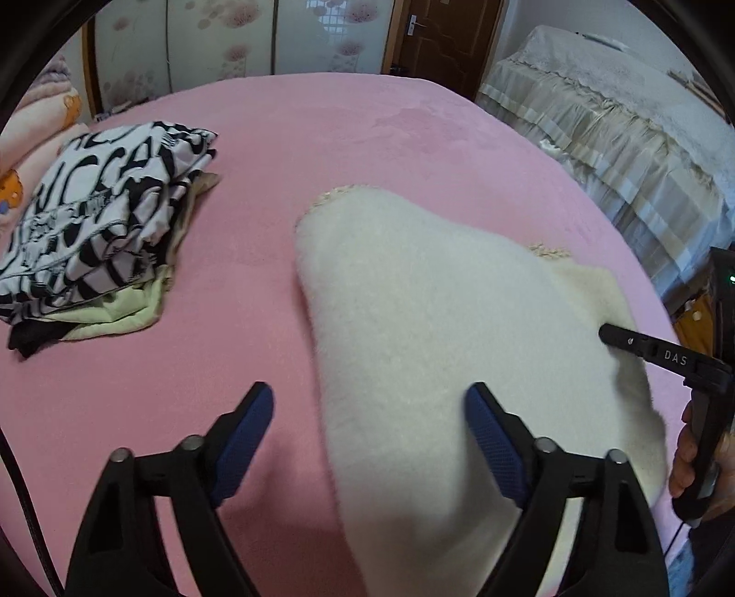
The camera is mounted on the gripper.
Of point column 154, row 134 and point column 141, row 280, which sits deeper in the scene?
Answer:
point column 154, row 134
From the camera's point of view, how much farther is point column 449, row 80 than point column 464, row 487 in inches?
Answer:
68.2 inches
Point column 154, row 332 is less than 6 inches from camera, true? True or false?
Answer:
false
In this image, which is closer: point column 357, row 356 or point column 245, row 129?
Answer:
point column 357, row 356
How far is it from point column 141, row 280 over to point column 357, row 356 in inches?
Answer:
8.1 inches
How far is it from point column 245, row 129 over to point column 154, row 134 in inches?
Answer:
9.7 inches
